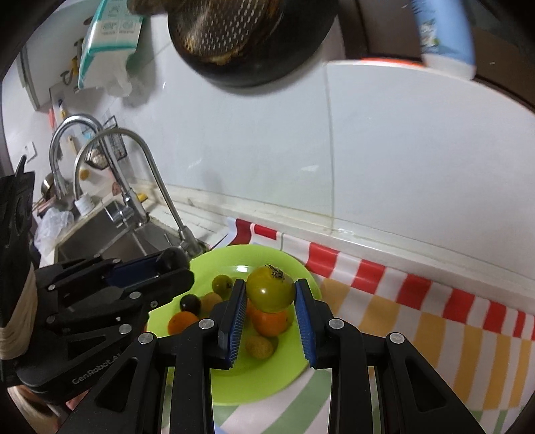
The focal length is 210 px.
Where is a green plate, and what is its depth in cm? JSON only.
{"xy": [253, 380], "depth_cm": 16.0}
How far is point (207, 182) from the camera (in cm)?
36.8
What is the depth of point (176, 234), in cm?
42.0
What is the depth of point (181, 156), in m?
0.368
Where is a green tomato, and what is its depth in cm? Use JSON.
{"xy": [270, 288], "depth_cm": 10.5}
